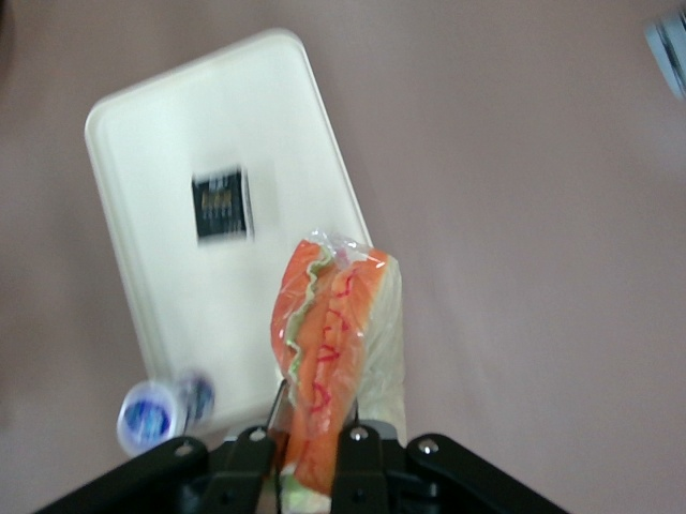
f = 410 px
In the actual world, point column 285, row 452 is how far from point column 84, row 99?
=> approximately 521 millimeters
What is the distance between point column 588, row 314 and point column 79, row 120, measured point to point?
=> approximately 593 millimeters
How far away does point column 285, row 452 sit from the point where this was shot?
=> approximately 118 millimeters
